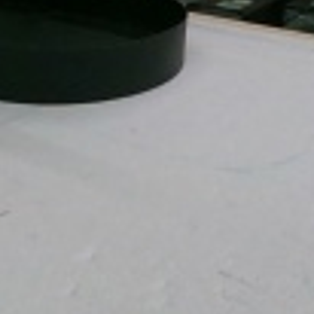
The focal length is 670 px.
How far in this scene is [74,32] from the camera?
18.00 inches

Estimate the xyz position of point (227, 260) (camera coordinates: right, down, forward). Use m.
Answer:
(0.023, 0.034, 0.228)

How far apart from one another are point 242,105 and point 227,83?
30mm

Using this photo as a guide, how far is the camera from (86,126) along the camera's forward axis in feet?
1.047

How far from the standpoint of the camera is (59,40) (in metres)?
0.438

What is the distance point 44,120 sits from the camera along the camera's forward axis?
0.322 m

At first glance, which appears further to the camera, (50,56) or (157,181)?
(50,56)

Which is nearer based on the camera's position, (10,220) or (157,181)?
(10,220)

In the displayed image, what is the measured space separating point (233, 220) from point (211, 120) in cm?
8.9

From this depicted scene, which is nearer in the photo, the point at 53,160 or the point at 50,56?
the point at 53,160

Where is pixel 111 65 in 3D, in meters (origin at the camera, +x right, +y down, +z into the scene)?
(-0.023, -0.047, 0.338)

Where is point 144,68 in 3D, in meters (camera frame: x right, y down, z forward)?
(-0.006, -0.047, 0.350)

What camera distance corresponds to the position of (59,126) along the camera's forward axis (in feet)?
1.044

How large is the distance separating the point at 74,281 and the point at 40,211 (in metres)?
0.044

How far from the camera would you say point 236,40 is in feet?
1.473

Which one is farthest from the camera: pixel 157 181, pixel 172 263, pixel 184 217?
pixel 157 181

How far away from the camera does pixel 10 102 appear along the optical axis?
34.2 cm

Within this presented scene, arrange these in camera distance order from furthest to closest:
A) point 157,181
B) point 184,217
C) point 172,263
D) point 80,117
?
point 80,117 > point 157,181 > point 184,217 > point 172,263

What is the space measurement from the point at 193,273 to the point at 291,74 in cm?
20.1

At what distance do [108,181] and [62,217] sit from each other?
32 mm

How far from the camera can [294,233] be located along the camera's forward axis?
0.243 m

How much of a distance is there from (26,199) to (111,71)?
0.105m

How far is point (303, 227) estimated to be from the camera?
24.6cm
